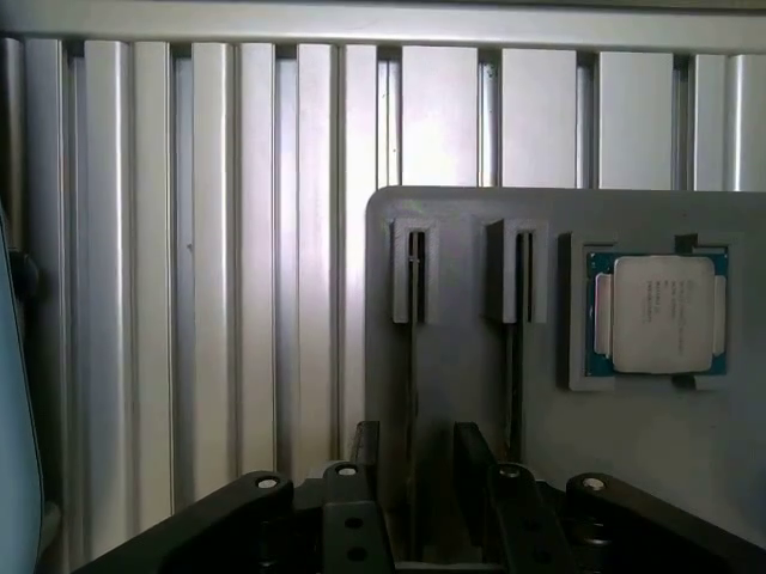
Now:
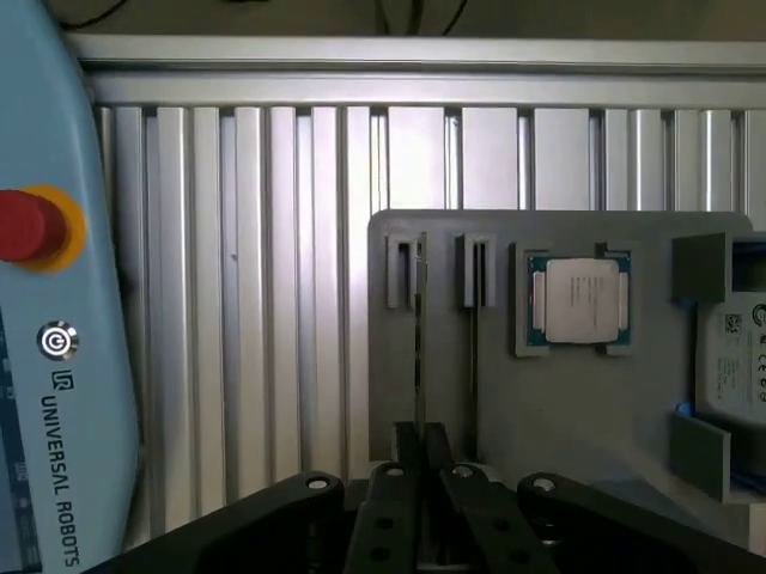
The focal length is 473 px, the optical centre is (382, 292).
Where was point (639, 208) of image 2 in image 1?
[738, 188]
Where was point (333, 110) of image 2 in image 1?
[326, 49]
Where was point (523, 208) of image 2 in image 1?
[582, 186]
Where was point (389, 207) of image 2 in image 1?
[400, 184]
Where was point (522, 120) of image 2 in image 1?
[581, 68]
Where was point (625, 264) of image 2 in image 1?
[722, 264]
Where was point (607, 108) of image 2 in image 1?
[697, 52]
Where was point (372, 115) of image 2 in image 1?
[380, 58]
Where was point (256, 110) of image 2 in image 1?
[221, 47]
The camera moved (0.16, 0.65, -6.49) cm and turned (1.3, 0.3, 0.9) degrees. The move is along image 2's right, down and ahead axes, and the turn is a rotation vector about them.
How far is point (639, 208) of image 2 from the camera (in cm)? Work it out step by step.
Same point in image 1: (738, 188)
Lens distortion: small
With the camera's turn undone = (738, 188) rotated by (-1.3, -0.3, -0.9) degrees = (731, 194)
Parallax in x = 731 - 639 = 92 px
Pixels from centre = 731 - 382 = 349 px
Depth = (focal length * move right - pixels from centre * move ahead) / parallax = (473 * 0.16 - 349 * (-6.49)) / 92 = (75.68 - (-2265.01)) / 92 = 2340.69 / 92 = 25.4 cm
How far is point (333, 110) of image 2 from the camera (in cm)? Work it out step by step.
Same point in image 1: (326, 49)
Lens distortion: small
With the camera's turn undone = (326, 49) rotated by (-1.3, -0.3, -0.9) degrees = (320, 63)
Parallax in y = 63 - 110 = -47 px
Pixels from centre = 63 - 292 = -229 px
Depth = (focal length * move down - pixels from centre * move ahead) / parallax = (473 * 0.65 - (-229) * (-6.49)) / (-47) = (307.45 - 1486.21) / (-47) = -1178.76 / (-47) = 25.1 cm
